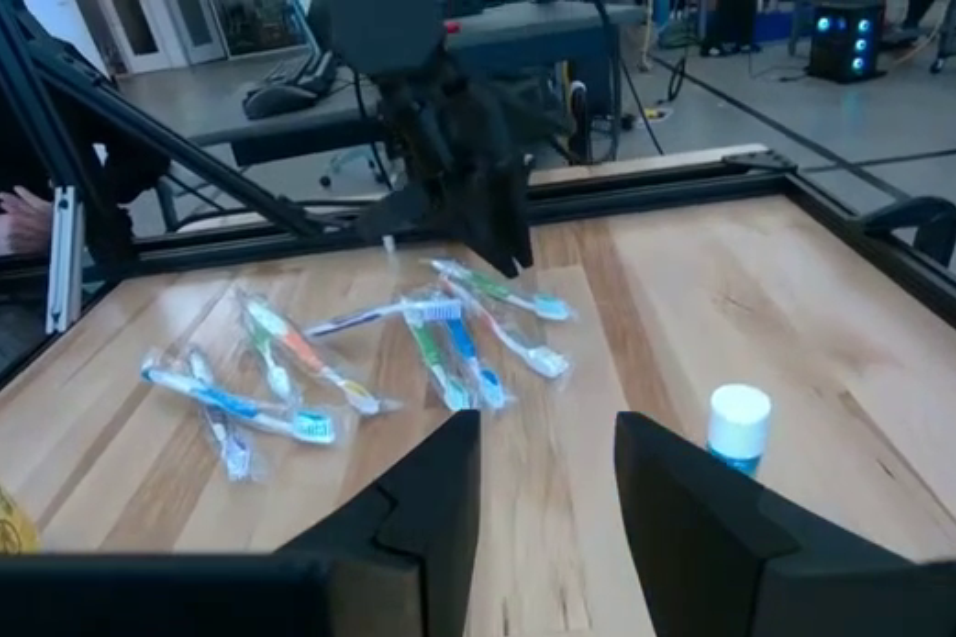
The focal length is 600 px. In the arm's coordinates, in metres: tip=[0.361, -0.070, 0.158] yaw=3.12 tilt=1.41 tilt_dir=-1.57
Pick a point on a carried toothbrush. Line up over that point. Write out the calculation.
Carried toothbrush: at (457, 391)
Spot straight below the gripper: below the image
Offset right in the image ≈ -0.054 m
Offset up in the image ≈ 0.243 m
Image right, in the arm's axes = (cos(yaw), sin(yaw)) = (cos(3.12), sin(3.12)) = (-1.000, 0.022)
Image up, in the arm's axes = (-sin(yaw), cos(yaw)) = (-0.022, -1.000)
Move = offset right × image right + offset up × image up = -0.054 × (-1.000, 0.022) + 0.243 × (-0.022, -1.000) = (0.049, -0.244) m
New position = tip + move = (0.361, -0.070) + (0.049, -0.244) = (0.410, -0.314) m
Length of the move = √(0.049² + (-0.244)²) = 0.249 m
Already lined up (within 0.02 m)? 0.249 ≥ 0.02, so no
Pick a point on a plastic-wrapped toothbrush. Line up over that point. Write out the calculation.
Plastic-wrapped toothbrush: at (437, 311)
Spot straight below the gripper: below the image
Offset right in the image ≈ -0.074 m
Offset up in the image ≈ 0.346 m
Image right, in the arm's axes = (cos(yaw), sin(yaw)) = (cos(3.12), sin(3.12)) = (-1.000, 0.022)
Image up, in the arm's axes = (-sin(yaw), cos(yaw)) = (-0.022, -1.000)
Move = offset right × image right + offset up × image up = -0.074 × (-1.000, 0.022) + 0.346 × (-0.022, -1.000) = (0.066, -0.348) m
New position = tip + move = (0.361, -0.070) + (0.066, -0.348) = (0.427, -0.418) m
Length of the move = √(0.066² + (-0.348)²) = 0.354 m
Already lined up (within 0.02 m)? 0.354 ≥ 0.02, so no
